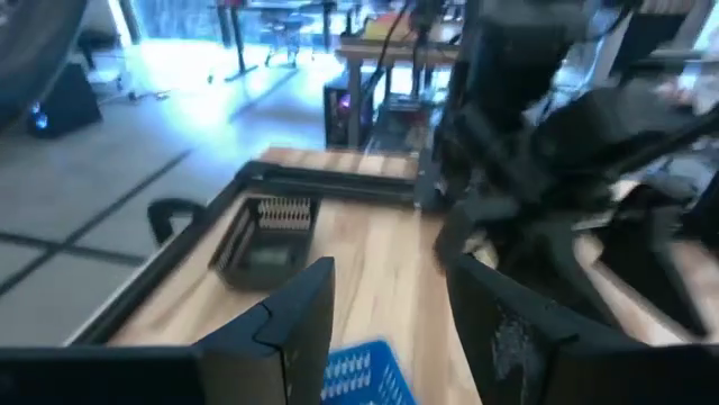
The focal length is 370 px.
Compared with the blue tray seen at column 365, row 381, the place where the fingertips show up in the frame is higher.
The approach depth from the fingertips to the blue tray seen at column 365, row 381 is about 17 centimeters.
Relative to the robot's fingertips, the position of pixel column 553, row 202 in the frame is higher.
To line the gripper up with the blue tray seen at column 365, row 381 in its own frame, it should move 1 centimeter to the left and 22 centimeters down.
